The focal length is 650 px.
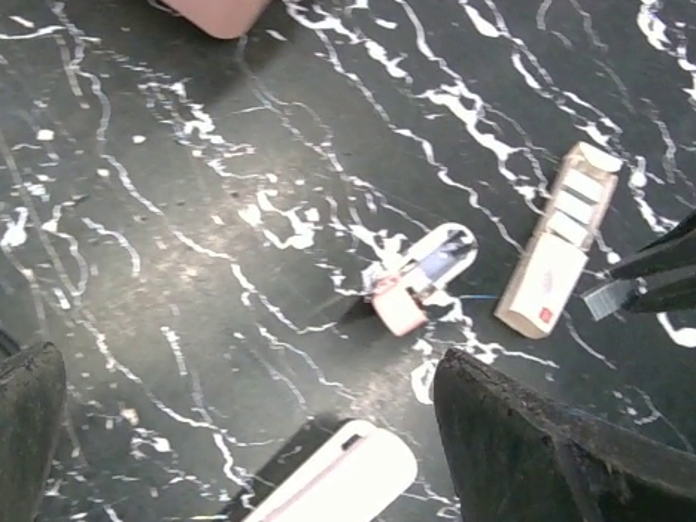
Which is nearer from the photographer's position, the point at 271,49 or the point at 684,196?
the point at 271,49

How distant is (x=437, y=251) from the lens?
374 millimetres

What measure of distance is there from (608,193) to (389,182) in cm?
13.6

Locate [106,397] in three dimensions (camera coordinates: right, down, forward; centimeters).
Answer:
(-12.3, 6.9, 31.2)

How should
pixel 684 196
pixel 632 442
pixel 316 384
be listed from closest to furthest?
pixel 632 442 → pixel 316 384 → pixel 684 196

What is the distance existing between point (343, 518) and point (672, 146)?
0.33 meters

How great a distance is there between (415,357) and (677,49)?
0.28 m

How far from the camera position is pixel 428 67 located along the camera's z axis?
40.3 centimetres

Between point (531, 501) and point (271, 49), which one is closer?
point (531, 501)

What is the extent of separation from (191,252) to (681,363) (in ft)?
1.01

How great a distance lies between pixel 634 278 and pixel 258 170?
192mm

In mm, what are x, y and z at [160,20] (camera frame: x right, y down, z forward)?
(-106, -135, 354)

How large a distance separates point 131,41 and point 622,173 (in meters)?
0.31

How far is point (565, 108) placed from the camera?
43.0 cm

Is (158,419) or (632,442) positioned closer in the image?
(632,442)

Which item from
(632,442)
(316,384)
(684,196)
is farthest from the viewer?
(684,196)

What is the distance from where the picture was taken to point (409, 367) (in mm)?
368

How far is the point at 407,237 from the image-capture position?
380 mm

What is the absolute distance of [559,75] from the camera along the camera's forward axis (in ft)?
1.42

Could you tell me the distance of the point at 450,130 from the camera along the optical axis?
40.1 cm

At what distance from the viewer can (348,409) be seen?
0.35 m

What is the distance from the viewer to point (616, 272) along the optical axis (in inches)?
11.68

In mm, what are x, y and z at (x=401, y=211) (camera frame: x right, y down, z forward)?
(29, -29, 382)
